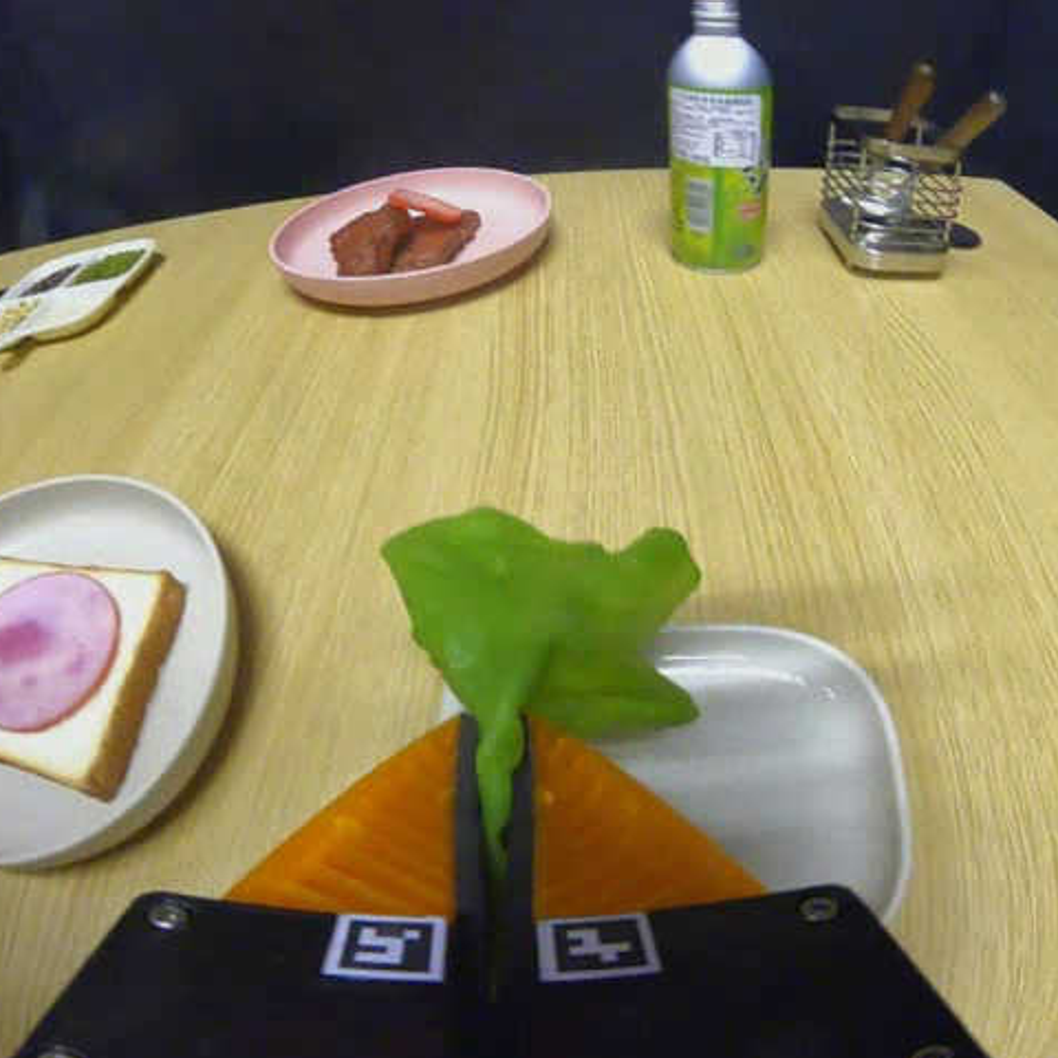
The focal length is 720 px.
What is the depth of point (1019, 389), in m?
0.299
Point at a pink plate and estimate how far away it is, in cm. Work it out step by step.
Pixel: (512, 208)
Endpoints: (276, 264), (549, 210)
Apparent size = sqrt((549 - 276)**2 + (264 - 210)**2) = 278 px
Real size ~ 20.1 cm
Depth = focal length * real size / apparent size = 720 * 20.1 / 278 = 52.1 cm
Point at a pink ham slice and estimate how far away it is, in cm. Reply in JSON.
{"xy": [42, 638], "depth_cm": 21.2}
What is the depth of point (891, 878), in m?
0.129
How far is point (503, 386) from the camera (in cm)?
36.1
